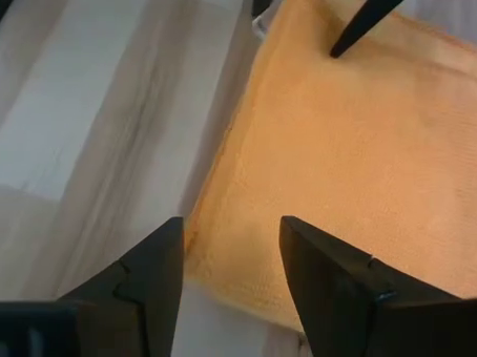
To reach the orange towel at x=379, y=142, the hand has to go right.
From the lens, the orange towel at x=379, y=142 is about 151 mm away.
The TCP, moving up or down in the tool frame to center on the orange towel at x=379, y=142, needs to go 14 mm up.
